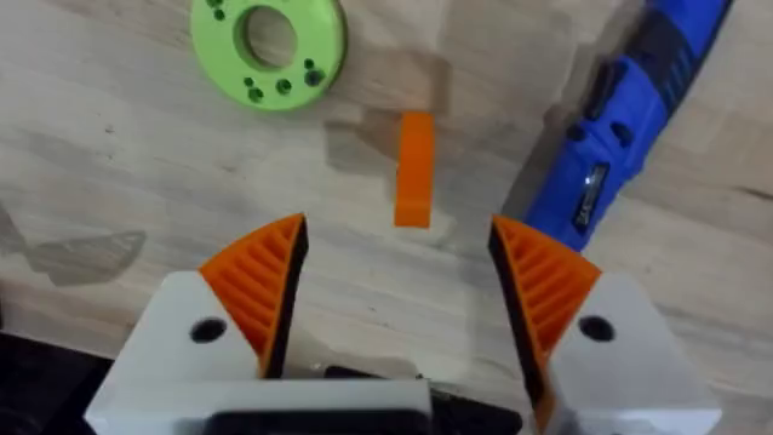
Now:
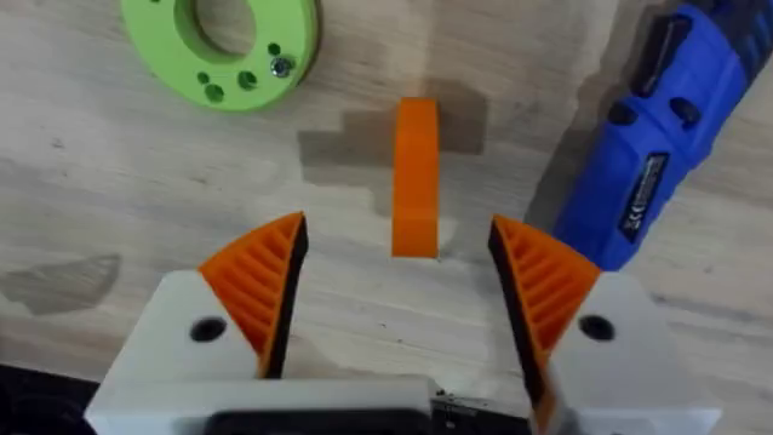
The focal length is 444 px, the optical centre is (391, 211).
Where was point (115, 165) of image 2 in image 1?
[157, 151]
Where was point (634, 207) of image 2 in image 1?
[583, 206]
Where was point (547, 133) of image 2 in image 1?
[519, 147]
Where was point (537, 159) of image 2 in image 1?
[511, 167]
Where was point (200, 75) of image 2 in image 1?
[246, 80]
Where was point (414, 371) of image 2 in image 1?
[397, 354]
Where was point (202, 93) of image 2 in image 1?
[246, 94]
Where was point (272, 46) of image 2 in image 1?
[307, 61]
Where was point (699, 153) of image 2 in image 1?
[634, 166]
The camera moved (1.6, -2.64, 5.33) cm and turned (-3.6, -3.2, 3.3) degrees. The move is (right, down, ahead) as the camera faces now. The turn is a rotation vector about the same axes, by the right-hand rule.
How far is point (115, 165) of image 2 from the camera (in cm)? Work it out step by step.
Same point in image 1: (157, 151)
Lens distortion: small
Corrected for the turn = (157, 151) rotated by (3.6, 3.2, -3.3) degrees = (182, 137)
Shift in x = 182 - 115 = 67 px
Pixels from centre = 182 - 391 = -209 px
Depth = (focal length × move right - pixels from centre × move ahead) / shift = (444 × 1.6 - (-209) × 5.33) / 67 = (710.4 - (-1113.97)) / 67 = 1824.37 / 67 = 27.2 cm
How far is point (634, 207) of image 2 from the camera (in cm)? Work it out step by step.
Same point in image 1: (583, 206)
Lens distortion: small
Corrected for the turn = (583, 206) rotated by (3.6, 3.2, -3.3) degrees = (612, 165)
Shift in y = 165 - 207 = -42 px
Pixels from centre = 165 - 211 = -46 px
Depth = (focal length × move down - pixels from centre × move ahead) / shift = (444 × (-2.64) - (-46) × 5.33) / (-42) = (-1172.16 - (-245.18)) / (-42) = -926.98 / (-42) = 22.1 cm
